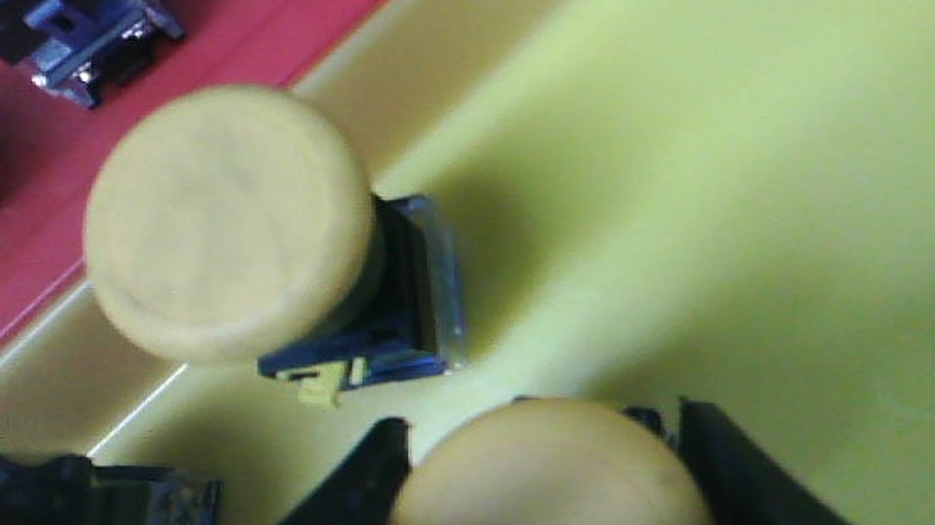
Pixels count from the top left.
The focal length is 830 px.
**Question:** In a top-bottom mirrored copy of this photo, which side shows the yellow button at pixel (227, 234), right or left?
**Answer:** left

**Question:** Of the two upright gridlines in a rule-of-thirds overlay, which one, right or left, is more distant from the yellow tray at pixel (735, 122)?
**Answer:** left

